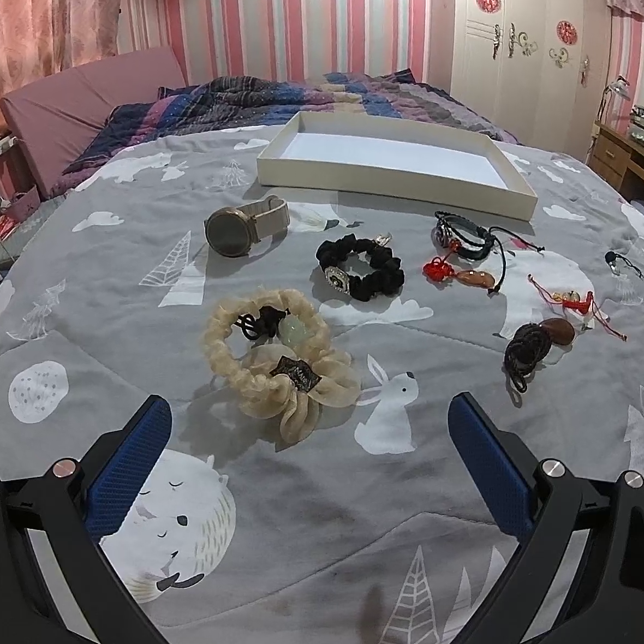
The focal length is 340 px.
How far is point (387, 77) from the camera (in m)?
2.374
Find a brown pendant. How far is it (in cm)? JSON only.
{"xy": [470, 277], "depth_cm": 25.4}
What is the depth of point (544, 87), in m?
1.768
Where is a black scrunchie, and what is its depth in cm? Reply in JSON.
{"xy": [388, 279], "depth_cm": 23.6}
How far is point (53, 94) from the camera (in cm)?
104.7
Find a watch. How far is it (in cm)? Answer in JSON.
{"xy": [233, 230], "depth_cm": 26.6}
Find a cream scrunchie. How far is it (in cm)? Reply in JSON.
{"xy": [267, 395], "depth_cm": 16.6}
